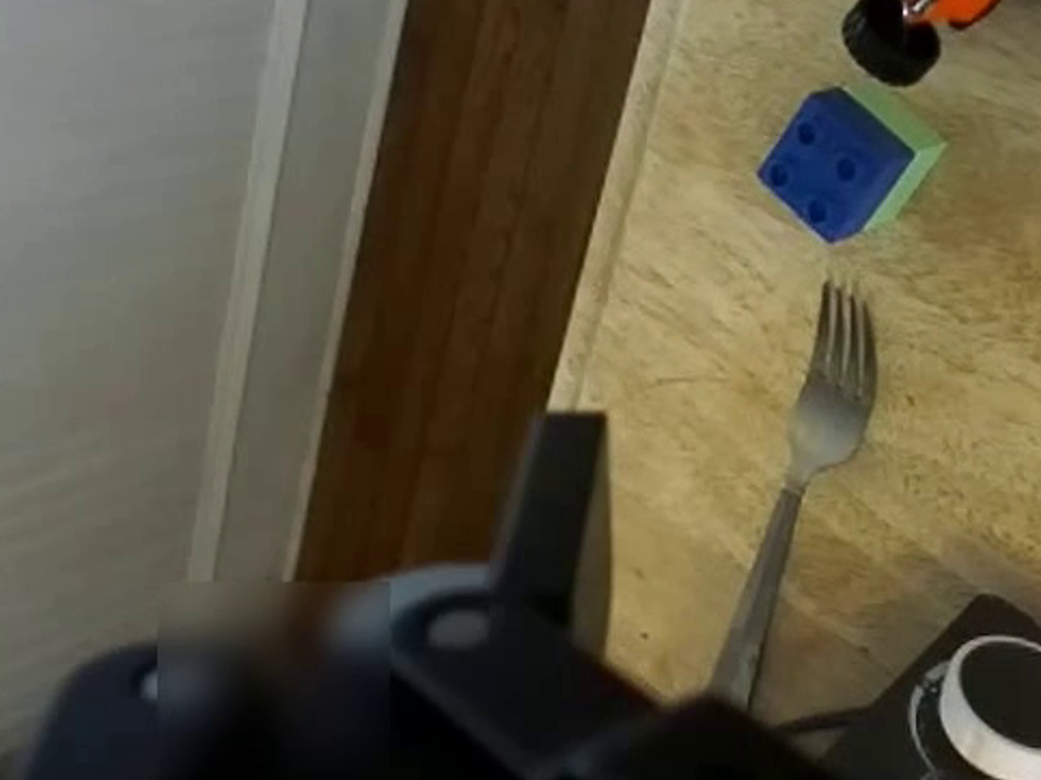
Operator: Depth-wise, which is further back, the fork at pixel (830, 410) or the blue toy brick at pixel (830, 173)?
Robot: the fork
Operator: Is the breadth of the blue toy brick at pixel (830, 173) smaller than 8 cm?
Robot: yes
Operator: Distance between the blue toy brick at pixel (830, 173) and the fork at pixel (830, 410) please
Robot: around 103 mm
